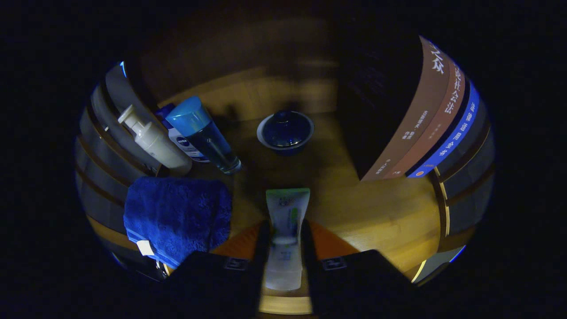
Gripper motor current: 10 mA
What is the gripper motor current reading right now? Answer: 10 mA
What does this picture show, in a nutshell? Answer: It shows a gripper holding a tube over a wooden surface with bottles, a blue towel and a small blue dish-like object.
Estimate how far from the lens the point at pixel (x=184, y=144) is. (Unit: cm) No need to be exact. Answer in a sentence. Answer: The point at pixel (x=184, y=144) is at a depth of 19 cm.
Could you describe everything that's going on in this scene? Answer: A gripper holds a pale tube with a green end above a wooden surface, seen through a dark fisheye view. To the left are a few bottles, including a white pump bottle, and a folded blue towel, while a dark blue lidded or rounded item sits in the middle. On the right is a large brown and blue panel or box with white writing.
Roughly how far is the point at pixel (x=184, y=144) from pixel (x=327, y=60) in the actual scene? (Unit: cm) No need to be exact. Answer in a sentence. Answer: The distance from the point at pixel (x=184, y=144) to pixel (x=327, y=60) is 28 cm.
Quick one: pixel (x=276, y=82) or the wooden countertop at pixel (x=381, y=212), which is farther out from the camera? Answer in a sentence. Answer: Of the wooden countertop at pixel (x=381, y=212) and pixel (x=276, y=82), the camera is farther from pixel (x=276, y=82).
